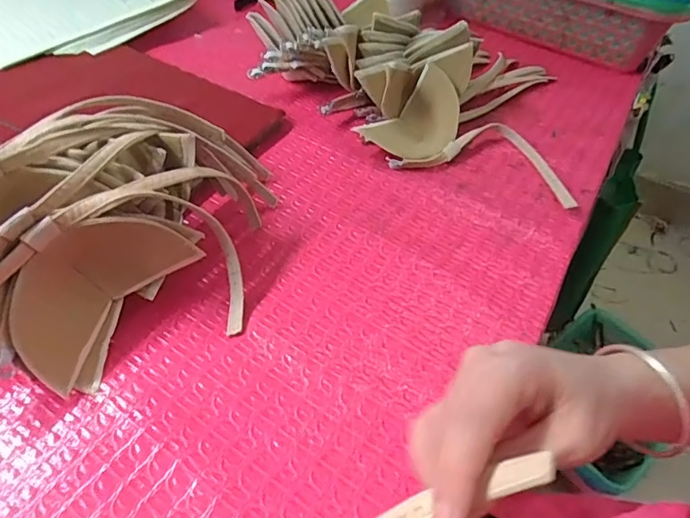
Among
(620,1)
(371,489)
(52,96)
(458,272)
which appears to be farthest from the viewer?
(620,1)

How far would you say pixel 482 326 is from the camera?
399 millimetres

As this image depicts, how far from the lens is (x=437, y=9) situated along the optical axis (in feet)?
2.741

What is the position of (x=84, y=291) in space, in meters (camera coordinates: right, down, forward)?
(-0.183, 0.023, 0.352)

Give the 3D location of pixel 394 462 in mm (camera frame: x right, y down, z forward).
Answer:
(30, 126, 326)

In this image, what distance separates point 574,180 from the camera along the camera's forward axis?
53.2 centimetres

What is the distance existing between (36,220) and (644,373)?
13.86 inches

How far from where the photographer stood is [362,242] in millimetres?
451

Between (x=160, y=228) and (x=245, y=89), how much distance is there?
0.309m

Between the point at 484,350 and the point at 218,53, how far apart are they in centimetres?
62.0

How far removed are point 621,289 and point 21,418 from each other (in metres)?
1.536

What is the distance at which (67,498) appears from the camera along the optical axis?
0.294m

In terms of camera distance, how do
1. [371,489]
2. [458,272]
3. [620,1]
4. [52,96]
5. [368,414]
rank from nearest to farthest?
[371,489]
[368,414]
[458,272]
[52,96]
[620,1]

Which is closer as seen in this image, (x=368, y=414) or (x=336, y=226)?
(x=368, y=414)

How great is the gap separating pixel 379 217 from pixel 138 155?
21.9cm

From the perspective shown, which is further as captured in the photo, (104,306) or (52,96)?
(52,96)

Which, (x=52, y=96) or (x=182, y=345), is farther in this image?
(x=52, y=96)

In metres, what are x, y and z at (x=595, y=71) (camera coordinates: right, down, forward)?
(0.334, -0.251, 0.681)

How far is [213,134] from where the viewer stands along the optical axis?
1.409 ft

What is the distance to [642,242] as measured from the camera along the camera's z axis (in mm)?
1612

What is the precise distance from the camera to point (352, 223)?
1.532 feet

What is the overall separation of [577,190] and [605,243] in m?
0.490

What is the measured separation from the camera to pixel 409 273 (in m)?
0.432
